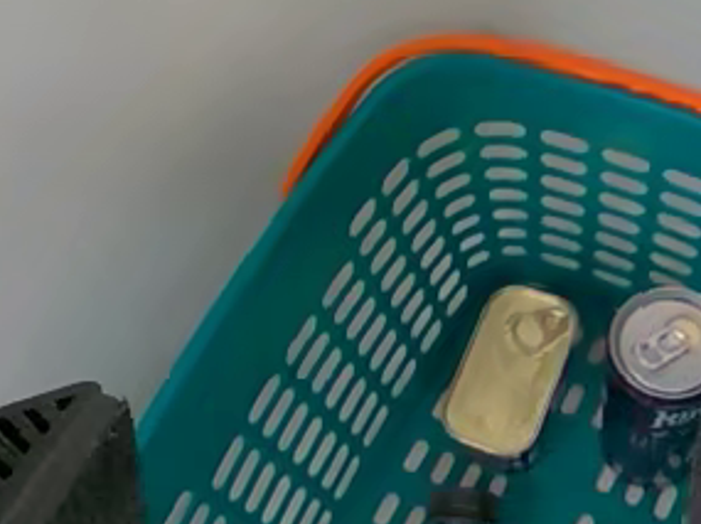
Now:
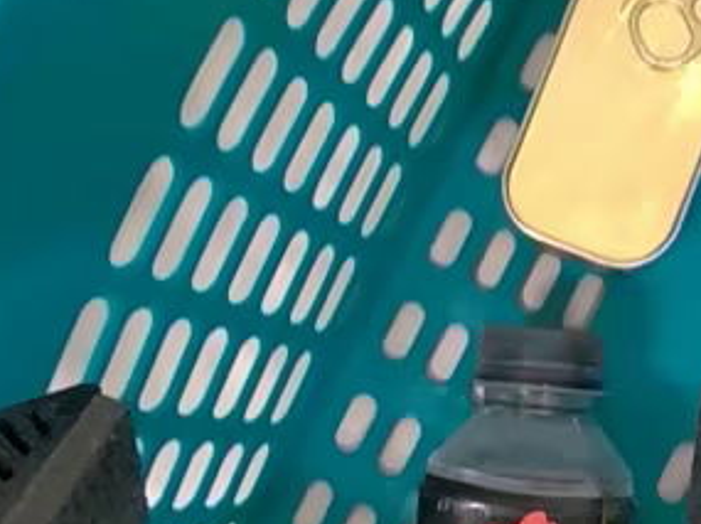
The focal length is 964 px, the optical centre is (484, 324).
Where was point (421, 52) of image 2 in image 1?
[400, 345]
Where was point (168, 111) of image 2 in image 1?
[281, 352]
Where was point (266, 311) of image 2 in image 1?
[310, 474]
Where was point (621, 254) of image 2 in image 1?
[506, 448]
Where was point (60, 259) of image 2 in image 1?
[231, 410]
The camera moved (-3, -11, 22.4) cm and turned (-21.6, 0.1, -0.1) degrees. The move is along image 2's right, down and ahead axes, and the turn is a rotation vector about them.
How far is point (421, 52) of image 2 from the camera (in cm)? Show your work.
In image 1: (400, 345)
Lens distortion: small
With the camera's turn undone = (400, 345) rotated by (21.6, -0.1, 0.1) degrees = (393, -34)
Disparity in y = -34 - 52 = -86 px
Pixels from centre = -34 - 324 = -358 px
Depth = (focal length · move down - pixels from centre · move ahead) / disparity = (964 · (-11) - (-358) · 22.4) / (-86) = (-10604 - (-8019.2)) / (-86) = -2584.8 / (-86) = 30.1 cm
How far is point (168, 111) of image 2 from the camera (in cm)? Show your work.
In image 1: (281, 352)
Lens distortion: small
With the camera's turn undone = (281, 352) rotated by (21.6, -0.1, 0.1) degrees = (267, -26)
Disparity in y = -26 - 111 = -137 px
Pixels from centre = -26 - 324 = -350 px
Depth = (focal length · move down - pixels from centre · move ahead) / disparity = (964 · (-11) - (-350) · 22.4) / (-137) = (-10604 - (-7840)) / (-137) = -2764 / (-137) = 20.2 cm
